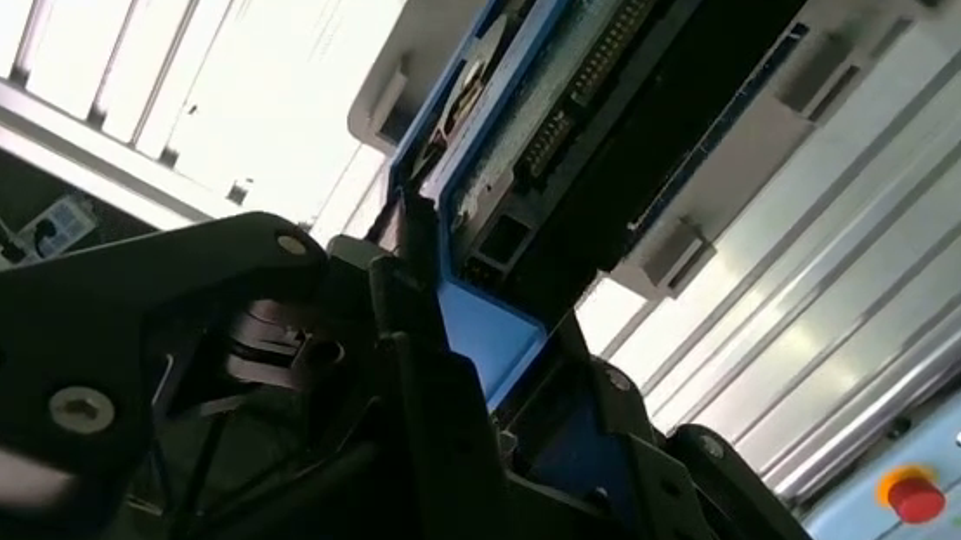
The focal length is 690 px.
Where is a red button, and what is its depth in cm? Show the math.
Pixel: (918, 499)
Endpoints: (899, 516), (932, 483)
Span in pixels = √((932 - 899)² + (516 - 483)²) = 47 px
Physical span ≈ 2.9 cm
Depth = focal length × physical span / span in pixels = 690 × 2.9 / 47 = 42.6 cm
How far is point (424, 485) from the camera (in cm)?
7.2
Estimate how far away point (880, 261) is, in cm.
40.0
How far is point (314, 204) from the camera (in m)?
0.379
